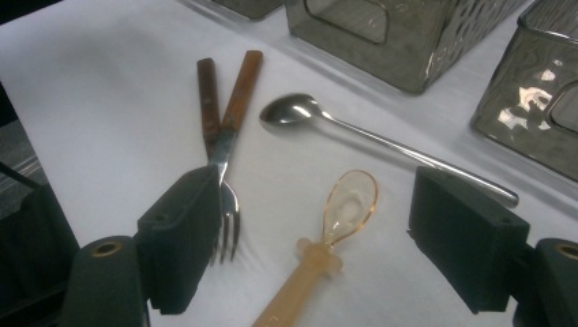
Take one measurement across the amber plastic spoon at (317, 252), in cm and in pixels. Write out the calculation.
Physical span ≈ 2.6 cm
Opposite edges: (299, 242), (339, 266)
Span in pixels = √((339 - 299)² + (266 - 242)²) = 47 px
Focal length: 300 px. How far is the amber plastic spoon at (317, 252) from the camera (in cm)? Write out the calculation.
Depth = focal length · physical span / span in pixels = 300 · 2.6 / 47 = 16.6 cm
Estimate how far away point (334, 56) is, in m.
0.269
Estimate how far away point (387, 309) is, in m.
0.148
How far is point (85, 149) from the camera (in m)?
0.242
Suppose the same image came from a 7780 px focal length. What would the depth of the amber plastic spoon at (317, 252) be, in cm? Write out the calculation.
Depth = focal length · physical span / span in pixels = 7780 · 2.6 / 47 = 430.4 cm
